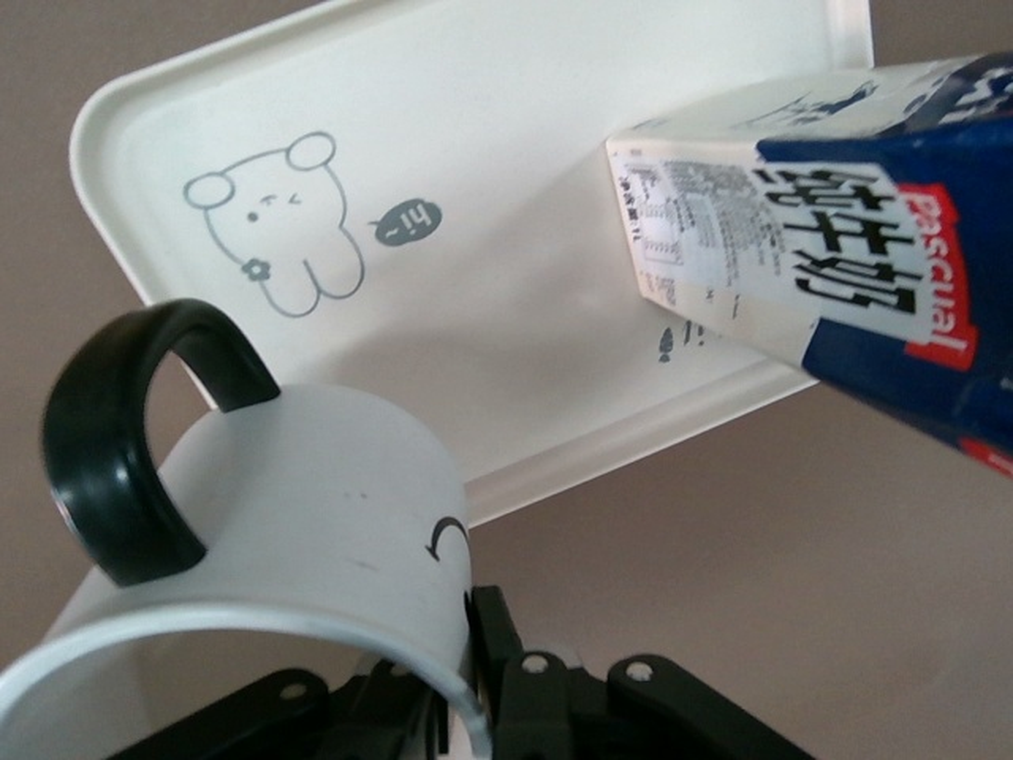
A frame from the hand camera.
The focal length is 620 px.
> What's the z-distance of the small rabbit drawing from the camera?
approx. 241mm
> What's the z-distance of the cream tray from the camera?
approx. 259mm
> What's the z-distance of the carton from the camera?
approx. 168mm
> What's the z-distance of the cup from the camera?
approx. 122mm
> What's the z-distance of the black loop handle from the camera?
approx. 96mm
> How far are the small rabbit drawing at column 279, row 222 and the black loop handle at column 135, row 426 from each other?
approx. 165mm
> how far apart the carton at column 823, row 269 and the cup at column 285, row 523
approx. 151mm
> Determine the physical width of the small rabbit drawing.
approx. 51mm
